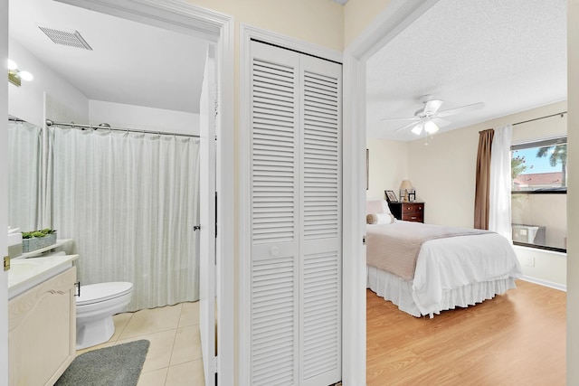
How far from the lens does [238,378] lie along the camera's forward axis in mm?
1194

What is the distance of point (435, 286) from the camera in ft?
7.43

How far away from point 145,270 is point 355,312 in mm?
2258

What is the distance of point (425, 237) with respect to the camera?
2609mm

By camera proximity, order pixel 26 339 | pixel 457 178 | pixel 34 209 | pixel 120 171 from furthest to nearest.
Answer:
1. pixel 457 178
2. pixel 120 171
3. pixel 34 209
4. pixel 26 339

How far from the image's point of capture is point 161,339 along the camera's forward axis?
2.04m

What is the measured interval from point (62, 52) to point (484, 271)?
4.45 metres

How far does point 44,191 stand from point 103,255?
0.77 m

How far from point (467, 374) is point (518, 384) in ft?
0.94

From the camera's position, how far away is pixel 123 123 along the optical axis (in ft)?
9.64

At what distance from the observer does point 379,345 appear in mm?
1957

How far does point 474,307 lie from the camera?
8.57ft

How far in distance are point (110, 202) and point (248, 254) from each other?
206cm

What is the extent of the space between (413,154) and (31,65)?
589cm

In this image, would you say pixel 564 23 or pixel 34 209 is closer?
pixel 564 23

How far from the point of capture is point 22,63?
1.86m

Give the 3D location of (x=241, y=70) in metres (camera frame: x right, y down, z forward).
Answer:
(-0.24, -0.61, 1.21)

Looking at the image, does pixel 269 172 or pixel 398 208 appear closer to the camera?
pixel 269 172

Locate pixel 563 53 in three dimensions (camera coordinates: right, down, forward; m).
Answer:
(2.36, -1.20, 2.09)

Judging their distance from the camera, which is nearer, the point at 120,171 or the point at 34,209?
the point at 34,209

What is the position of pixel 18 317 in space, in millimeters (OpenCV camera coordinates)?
(-1232, 568, 1099)

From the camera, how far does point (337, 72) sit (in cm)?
146

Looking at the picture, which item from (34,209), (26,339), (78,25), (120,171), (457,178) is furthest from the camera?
(457,178)
